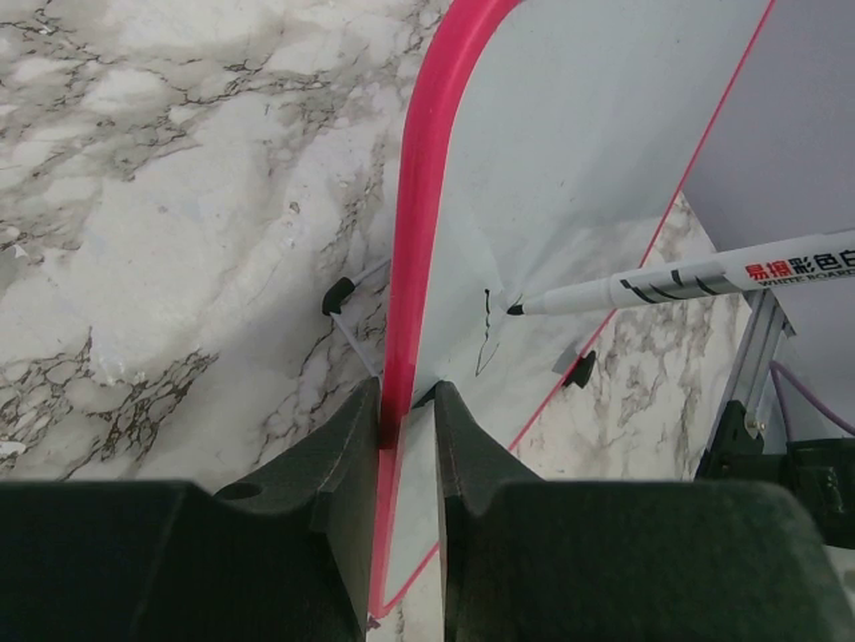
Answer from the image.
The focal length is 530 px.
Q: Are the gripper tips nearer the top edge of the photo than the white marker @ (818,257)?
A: no
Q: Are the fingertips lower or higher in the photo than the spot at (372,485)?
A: higher
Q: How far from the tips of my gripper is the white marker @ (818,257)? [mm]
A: 103 mm
